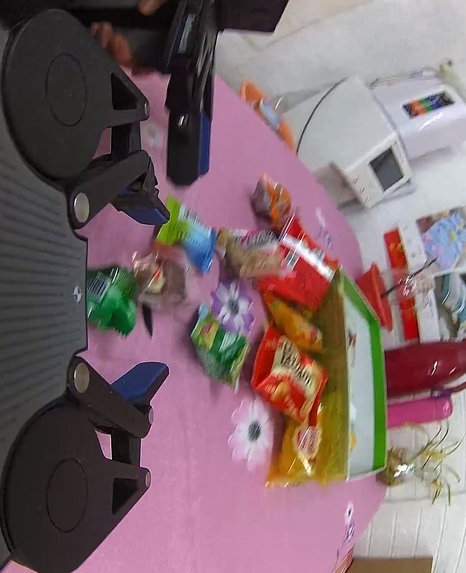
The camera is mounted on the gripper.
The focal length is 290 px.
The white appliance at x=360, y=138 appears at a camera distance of 73 cm.
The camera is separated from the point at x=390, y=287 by 69 cm.
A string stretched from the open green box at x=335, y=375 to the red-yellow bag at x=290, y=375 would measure 8 cm.
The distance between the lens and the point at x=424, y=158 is 80 cm.
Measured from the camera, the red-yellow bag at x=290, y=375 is 26 cm away.
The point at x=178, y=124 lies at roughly 14 cm from the camera.
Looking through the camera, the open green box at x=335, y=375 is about 31 cm away.
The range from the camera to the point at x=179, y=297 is 20 cm.
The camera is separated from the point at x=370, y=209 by 91 cm.
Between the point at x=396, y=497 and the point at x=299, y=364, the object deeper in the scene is the point at x=396, y=497.
